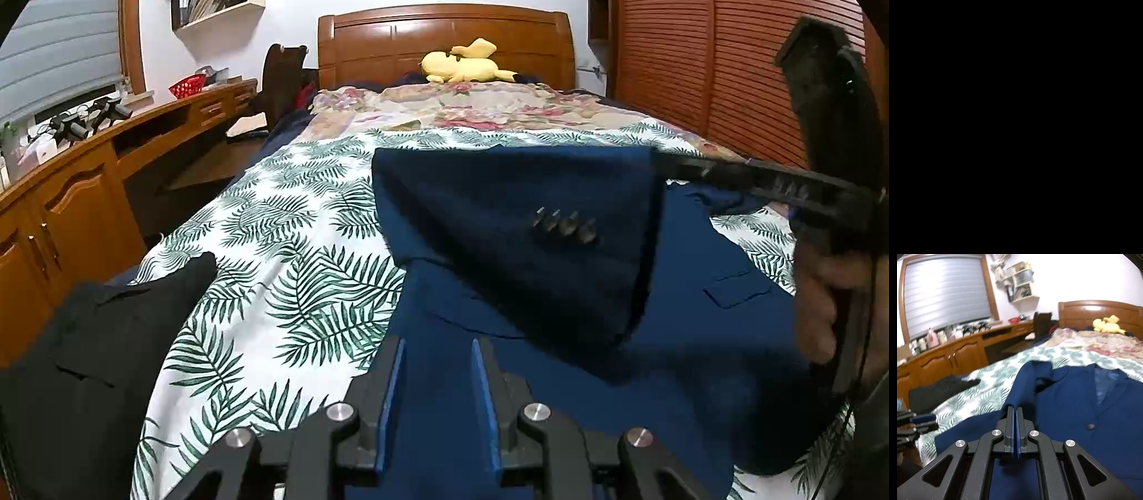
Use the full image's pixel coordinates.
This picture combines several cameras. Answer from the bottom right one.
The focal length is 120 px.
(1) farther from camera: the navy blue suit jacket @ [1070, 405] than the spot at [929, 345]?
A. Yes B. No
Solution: B
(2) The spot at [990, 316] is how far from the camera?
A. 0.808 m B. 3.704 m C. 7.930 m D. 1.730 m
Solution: D
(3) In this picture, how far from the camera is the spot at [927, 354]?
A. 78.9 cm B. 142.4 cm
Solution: A
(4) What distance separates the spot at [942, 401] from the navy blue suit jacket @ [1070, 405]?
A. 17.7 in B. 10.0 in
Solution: A
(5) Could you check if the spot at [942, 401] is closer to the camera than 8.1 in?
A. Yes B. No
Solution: B
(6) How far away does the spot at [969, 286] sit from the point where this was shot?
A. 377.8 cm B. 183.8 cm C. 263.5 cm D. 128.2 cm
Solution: D
